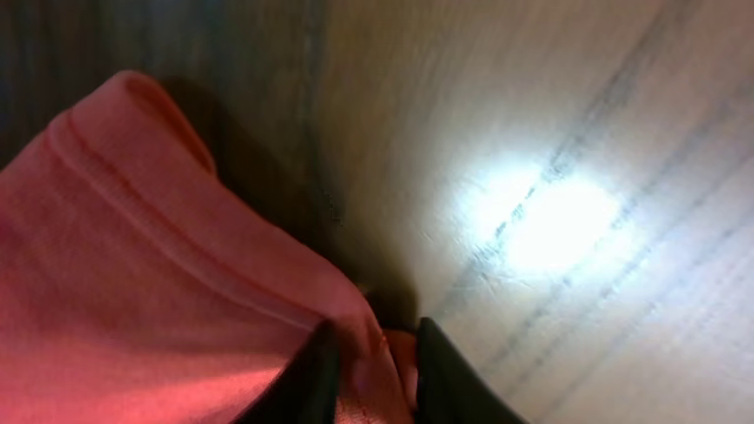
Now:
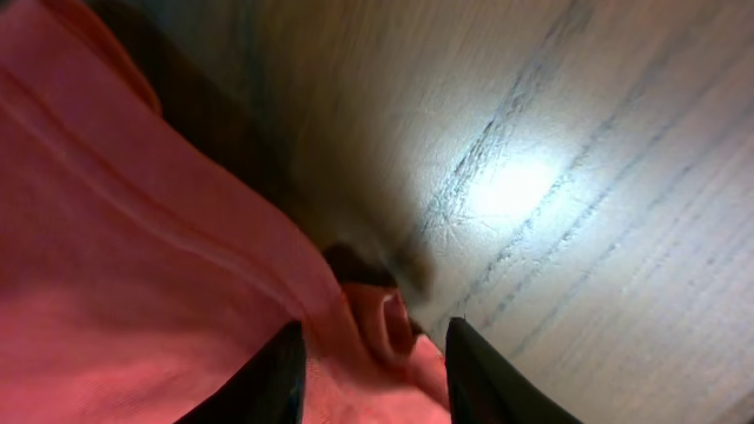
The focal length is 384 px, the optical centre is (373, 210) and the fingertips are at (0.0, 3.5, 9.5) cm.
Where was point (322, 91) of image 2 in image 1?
[371, 159]
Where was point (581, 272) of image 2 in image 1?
[620, 330]
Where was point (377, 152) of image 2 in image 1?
[421, 215]
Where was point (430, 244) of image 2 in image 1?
[469, 302]
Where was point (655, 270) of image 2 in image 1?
[699, 330]
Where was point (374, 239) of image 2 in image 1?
[414, 297]
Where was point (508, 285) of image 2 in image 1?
[546, 342]
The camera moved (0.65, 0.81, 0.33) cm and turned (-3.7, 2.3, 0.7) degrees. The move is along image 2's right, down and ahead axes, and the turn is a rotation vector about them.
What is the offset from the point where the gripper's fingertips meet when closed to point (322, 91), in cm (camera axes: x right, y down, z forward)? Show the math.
Same point in image 1: (371, 159)
Lens distortion: small
Without the rotation = (371, 159) rotated by (3.7, -2.3, -0.7) degrees = (355, 134)
Shift in y = 134 − 91 = 43 px
Pixels from centre = 134 − 210 = -76 px
Depth = (focal length × move down − pixels from centre × move ahead) / shift = (384 × 0.81 − (-76) × 0.33) / 43 = (311.04 − (-25.08)) / 43 = 336.12 / 43 = 7.8 cm
Right of the camera = (x − centre x) × depth / focal length = (322 − 373) × 7.8 / 384 = -1.0 cm
Down from the camera = (y − centre y) × depth / focal length = (91 − 210) × 7.8 / 384 = -2.4 cm
Offset = (right, down, depth) − fingertips = (-1.0, -2.4, 7.8) − (0.0, 3.5, 9.5) = (-1.0, -5.9, -1.7) cm
If I closed now, would that point be between the fingertips? no
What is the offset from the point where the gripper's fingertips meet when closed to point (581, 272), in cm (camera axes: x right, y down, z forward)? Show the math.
Same point in image 1: (620, 330)
Lens distortion: small
Without the rotation = (620, 330) rotated by (3.7, -2.3, -0.7) degrees = (596, 298)
Shift in y = 298 − 272 = 26 px
Pixels from centre = 298 − 210 = 88 px
Depth = (focal length × move down − pixels from centre × move ahead) / shift = (384 × 0.81 − 88 × 0.33) / 26 = (311.04 − 29.04) / 26 = 282 / 26 = 10.8 cm
Right of the camera = (x − centre x) × depth / focal length = (581 − 373) × 10.8 / 384 = 5.9 cm
Down from the camera = (y − centre y) × depth / focal length = (272 − 210) × 10.8 / 384 = 1.7 cm
Offset = (right, down, depth) − fingertips = (5.9, 1.7, 10.8) − (0.0, 3.5, 9.5) = (5.9, -1.8, 1.3) cm
If I closed now, would that point be between the fingertips? no
